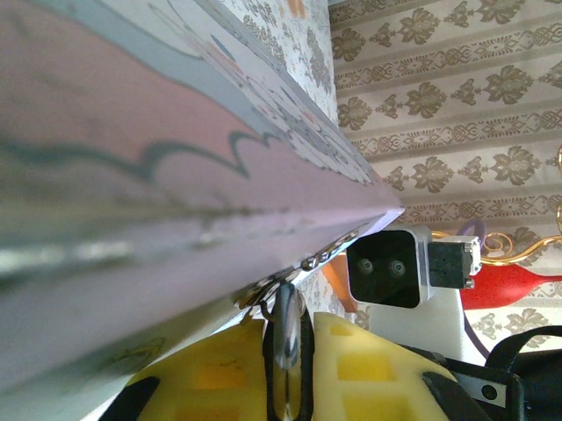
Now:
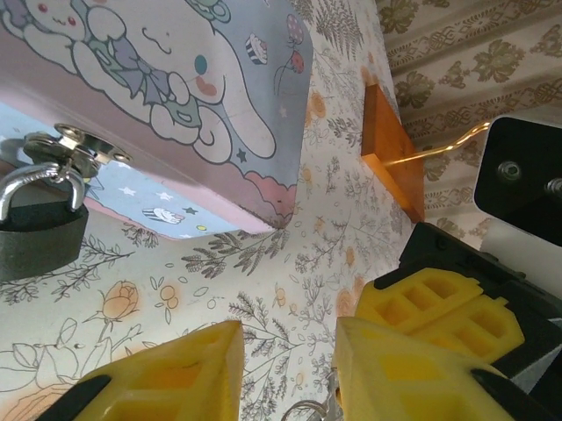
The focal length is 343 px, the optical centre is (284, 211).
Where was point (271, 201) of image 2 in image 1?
hidden
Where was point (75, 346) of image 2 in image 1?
out of view
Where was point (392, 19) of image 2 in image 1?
[348, 116]
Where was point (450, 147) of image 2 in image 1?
hidden
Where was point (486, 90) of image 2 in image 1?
[420, 197]
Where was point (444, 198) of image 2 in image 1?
hidden
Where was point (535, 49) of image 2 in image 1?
[461, 172]
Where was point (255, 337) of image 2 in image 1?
out of view
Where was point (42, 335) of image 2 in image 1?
out of view
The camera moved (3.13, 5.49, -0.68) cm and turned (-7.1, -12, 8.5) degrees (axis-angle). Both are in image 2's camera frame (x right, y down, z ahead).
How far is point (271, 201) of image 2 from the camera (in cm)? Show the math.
Match in image 1: hidden, so can't triangulate
Estimated depth ≈ 14.9 cm
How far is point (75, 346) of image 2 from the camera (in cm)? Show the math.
Match in image 1: out of view, so can't triangulate
Estimated depth ≈ 14.5 cm
